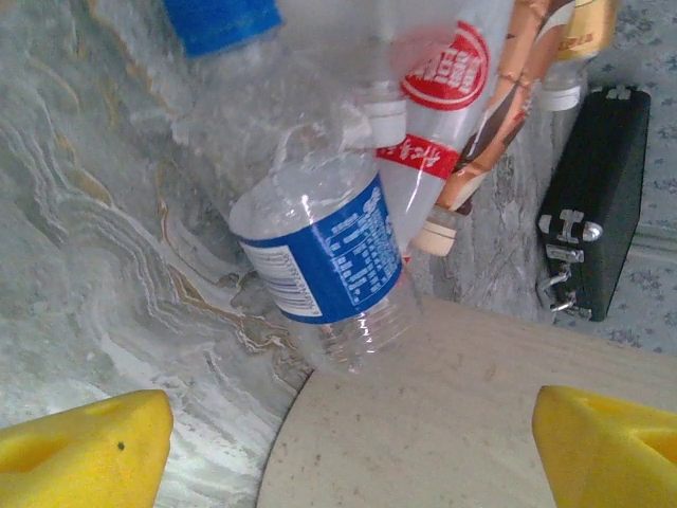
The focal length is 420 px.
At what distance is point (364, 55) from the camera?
0.14m

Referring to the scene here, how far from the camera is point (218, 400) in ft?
0.61

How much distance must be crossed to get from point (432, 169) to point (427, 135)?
0.02 meters

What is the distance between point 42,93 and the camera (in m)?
0.11

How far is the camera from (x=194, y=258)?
0.16 meters

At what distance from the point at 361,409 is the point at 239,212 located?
0.12 meters

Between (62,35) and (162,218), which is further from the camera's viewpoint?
(162,218)

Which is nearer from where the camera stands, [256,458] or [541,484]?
[541,484]

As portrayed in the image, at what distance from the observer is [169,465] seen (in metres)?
0.17

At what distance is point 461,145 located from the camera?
0.20 meters

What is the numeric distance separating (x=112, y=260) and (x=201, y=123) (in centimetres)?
5.4

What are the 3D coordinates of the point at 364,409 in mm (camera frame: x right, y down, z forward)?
(10, 75, 202)

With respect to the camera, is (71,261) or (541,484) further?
(541,484)

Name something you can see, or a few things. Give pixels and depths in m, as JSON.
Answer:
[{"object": "red-label bottle", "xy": [439, 116], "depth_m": 0.184}, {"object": "blue-label bottle", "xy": [323, 254], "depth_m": 0.137}]

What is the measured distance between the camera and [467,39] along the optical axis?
175 millimetres

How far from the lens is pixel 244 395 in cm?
19.7

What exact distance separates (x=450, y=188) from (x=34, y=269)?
19.5 cm

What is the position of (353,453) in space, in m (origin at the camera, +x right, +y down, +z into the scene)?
(0.005, 0.093, 0.194)
